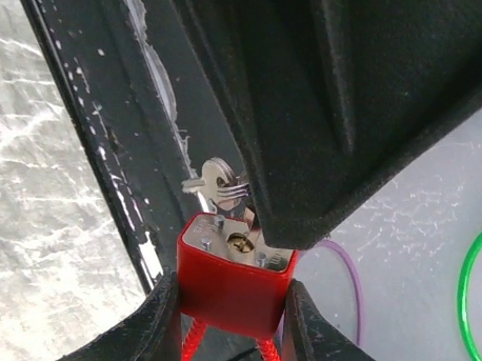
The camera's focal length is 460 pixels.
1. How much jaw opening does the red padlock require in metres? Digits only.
0.03
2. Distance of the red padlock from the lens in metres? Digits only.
0.12
